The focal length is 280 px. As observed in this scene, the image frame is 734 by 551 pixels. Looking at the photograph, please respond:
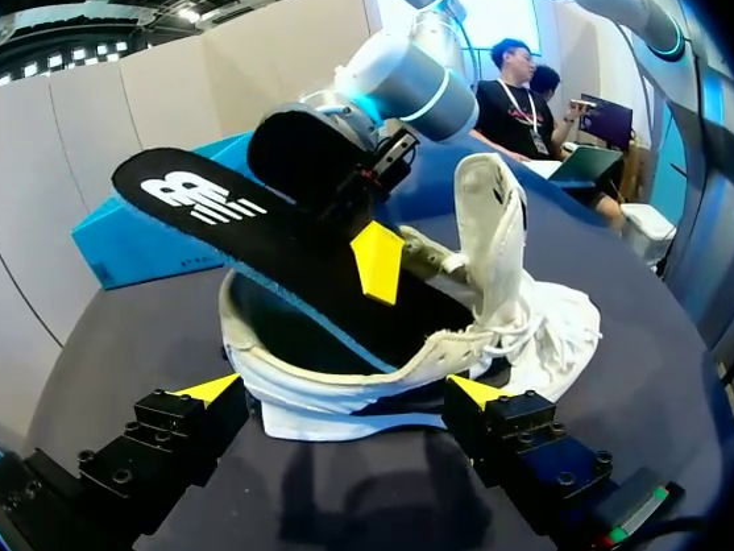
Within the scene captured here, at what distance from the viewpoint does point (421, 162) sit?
0.620 metres

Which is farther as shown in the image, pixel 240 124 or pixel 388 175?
pixel 240 124

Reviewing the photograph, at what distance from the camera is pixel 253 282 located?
5.91 inches

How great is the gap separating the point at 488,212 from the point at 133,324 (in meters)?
0.430

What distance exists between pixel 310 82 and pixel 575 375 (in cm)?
240.8

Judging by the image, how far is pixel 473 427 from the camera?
78mm

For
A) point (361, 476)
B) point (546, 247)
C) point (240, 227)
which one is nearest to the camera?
point (240, 227)

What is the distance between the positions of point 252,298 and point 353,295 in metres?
0.063

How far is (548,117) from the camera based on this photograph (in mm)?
1055

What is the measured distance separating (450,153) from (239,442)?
0.751m

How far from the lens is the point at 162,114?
5.159 ft

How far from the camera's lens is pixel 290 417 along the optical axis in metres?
0.167

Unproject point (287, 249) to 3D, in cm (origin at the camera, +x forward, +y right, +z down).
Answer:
(11.7, -3.4, -1.1)

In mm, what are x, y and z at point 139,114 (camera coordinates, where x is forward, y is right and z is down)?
(1404, -1829, -1336)

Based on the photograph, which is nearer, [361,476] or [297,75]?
[361,476]

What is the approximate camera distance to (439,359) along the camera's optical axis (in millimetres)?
121

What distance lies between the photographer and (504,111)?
1.068 metres
